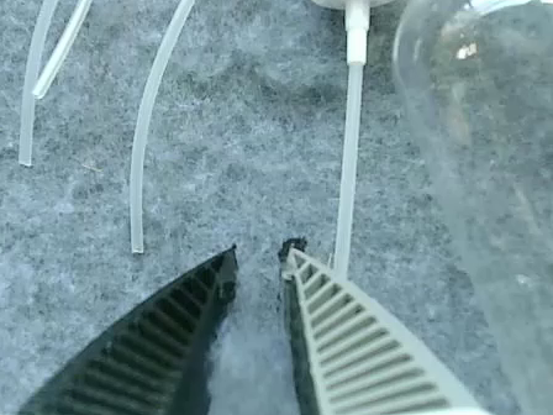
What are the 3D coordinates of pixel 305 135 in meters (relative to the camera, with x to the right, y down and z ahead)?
(0.007, -0.018, 0.135)

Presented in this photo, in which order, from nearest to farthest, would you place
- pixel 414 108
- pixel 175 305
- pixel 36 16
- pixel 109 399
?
pixel 109 399 < pixel 175 305 < pixel 414 108 < pixel 36 16

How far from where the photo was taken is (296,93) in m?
0.14

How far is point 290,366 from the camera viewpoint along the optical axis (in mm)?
136

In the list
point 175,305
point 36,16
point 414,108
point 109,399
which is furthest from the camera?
point 36,16

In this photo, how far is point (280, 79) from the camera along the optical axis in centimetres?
13.6

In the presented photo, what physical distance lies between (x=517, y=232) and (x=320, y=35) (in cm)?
6.4

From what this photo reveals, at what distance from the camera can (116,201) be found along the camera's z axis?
0.474 feet

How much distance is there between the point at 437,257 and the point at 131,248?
0.248 ft

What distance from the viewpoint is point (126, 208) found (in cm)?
14.4

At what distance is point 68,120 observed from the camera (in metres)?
0.15

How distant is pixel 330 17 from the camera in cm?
13.4

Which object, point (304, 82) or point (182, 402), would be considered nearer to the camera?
point (182, 402)

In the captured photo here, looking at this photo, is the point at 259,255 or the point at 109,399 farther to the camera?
the point at 259,255

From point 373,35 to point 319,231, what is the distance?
4.9 centimetres

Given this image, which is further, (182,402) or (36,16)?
(36,16)

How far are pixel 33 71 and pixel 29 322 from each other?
6.9 cm

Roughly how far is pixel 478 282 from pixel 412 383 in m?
0.04

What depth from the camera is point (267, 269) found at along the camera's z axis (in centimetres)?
13.7

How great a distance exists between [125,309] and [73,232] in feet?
0.08

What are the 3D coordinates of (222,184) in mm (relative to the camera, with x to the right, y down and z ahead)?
(-13, -6, 139)

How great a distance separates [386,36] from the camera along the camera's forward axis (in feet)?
0.43

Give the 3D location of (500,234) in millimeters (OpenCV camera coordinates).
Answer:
(50, 6, 128)
